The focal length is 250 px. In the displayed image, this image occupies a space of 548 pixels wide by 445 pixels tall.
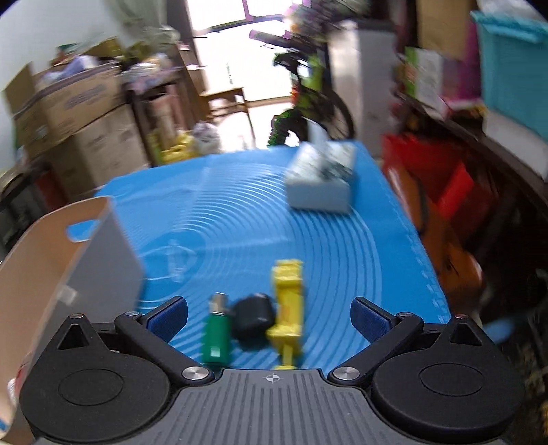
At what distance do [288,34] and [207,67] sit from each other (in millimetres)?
1429

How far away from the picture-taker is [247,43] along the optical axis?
7.328ft

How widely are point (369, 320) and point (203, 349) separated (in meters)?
0.151

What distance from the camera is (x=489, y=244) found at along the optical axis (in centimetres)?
48.0

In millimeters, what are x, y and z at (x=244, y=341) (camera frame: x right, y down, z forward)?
(-27, 92, 223)

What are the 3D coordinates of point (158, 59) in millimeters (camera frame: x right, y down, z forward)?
(-714, -1122, 1177)

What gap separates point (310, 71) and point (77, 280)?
3.717ft

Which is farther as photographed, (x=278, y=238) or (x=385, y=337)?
(x=278, y=238)

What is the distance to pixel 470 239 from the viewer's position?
0.603 m

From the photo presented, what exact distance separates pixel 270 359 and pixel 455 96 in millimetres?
893

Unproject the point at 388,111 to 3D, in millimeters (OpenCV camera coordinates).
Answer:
(600, -676, 1117)

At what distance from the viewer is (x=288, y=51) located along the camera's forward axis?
2.102 feet

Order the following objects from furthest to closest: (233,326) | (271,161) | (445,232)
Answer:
(445,232) > (271,161) > (233,326)

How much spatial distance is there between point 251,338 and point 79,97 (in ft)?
3.443

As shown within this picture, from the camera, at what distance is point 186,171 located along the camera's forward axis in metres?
0.525

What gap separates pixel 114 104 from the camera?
0.865m

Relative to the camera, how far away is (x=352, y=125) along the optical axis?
122.9cm

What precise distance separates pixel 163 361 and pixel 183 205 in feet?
1.279

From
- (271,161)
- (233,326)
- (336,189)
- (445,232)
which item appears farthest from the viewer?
(445,232)

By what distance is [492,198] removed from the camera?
508 millimetres

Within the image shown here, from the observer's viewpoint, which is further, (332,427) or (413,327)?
(413,327)

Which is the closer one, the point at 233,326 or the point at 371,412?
the point at 371,412

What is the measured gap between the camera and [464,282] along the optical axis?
0.489 meters
